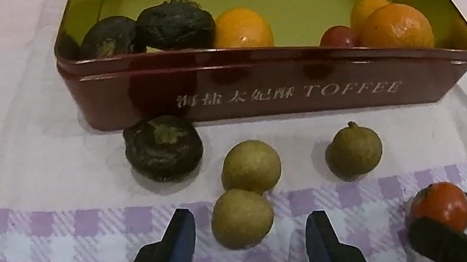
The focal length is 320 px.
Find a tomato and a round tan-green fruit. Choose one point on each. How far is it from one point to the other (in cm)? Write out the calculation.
Tomato: pixel (443, 201), depth ≈ 12.7 cm
Round tan-green fruit: pixel (243, 215), depth ≈ 12.1 cm
Difference across the image ≈ 9.5 cm
Depth difference = 12.7 − 12.1 = 0.6 cm
Total distance = √(difference across the image² + depth difference²) = √(9.5² + 0.6²) = 9.5 cm
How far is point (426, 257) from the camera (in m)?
0.125
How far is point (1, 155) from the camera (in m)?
0.136
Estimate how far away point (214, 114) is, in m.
0.157
